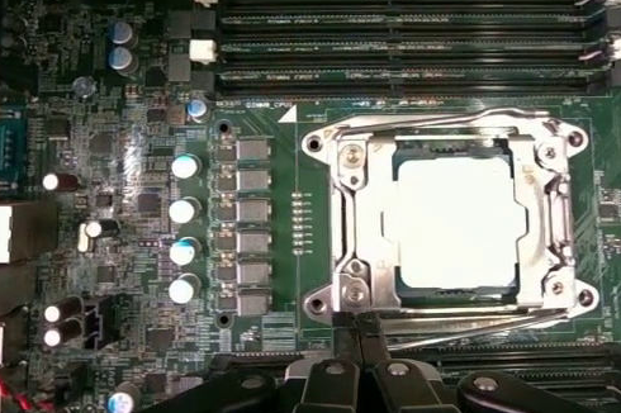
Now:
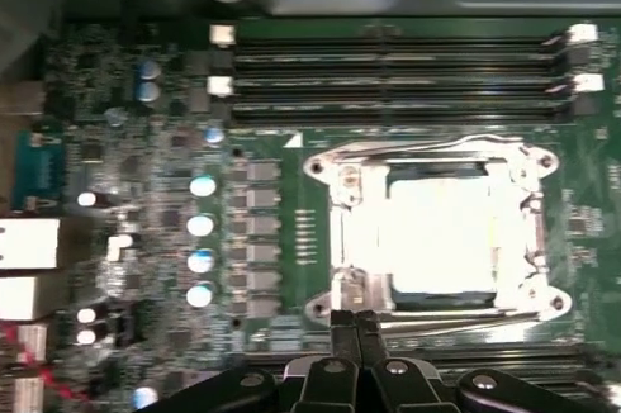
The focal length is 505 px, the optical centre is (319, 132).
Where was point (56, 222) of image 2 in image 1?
[8, 209]
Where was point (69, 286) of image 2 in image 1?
[33, 280]
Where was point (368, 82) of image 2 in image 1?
[373, 48]
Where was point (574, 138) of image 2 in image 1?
[609, 113]
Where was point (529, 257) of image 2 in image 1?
[554, 248]
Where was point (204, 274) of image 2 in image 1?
[188, 265]
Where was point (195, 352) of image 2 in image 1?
[178, 353]
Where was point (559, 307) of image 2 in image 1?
[587, 302]
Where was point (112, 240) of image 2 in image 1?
[82, 227]
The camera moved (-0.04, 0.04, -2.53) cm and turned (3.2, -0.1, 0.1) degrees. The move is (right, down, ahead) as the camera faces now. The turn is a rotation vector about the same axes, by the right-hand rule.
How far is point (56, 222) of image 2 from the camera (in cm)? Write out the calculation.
Same point in image 1: (8, 209)
Lens distortion: small
Without the rotation = (8, 209) rotated by (-3.2, 0.1, -0.1) degrees = (6, 239)
Parallax in x = 6 - 56 = -50 px
Pixels from centre = 6 - 319 = -313 px
Depth = (focal length * move right - pixels from centre * move ahead) / parallax = (505 * (-0.04) - (-313) * (-2.53)) / (-50) = (-20.2 - 791.89) / (-50) = -812.09 / (-50) = 16.2 cm
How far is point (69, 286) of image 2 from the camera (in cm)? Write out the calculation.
Same point in image 1: (33, 280)
Lens distortion: small
Without the rotation = (33, 280) rotated by (-3.2, 0.1, -0.1) degrees = (29, 312)
Parallax in x = 29 - 69 = -40 px
Pixels from centre = 29 - 319 = -290 px
Depth = (focal length * move right - pixels from centre * move ahead) / parallax = (505 * (-0.04) - (-290) * (-2.53)) / (-40) = (-20.2 - 733.7) / (-40) = -753.9 / (-40) = 18.8 cm
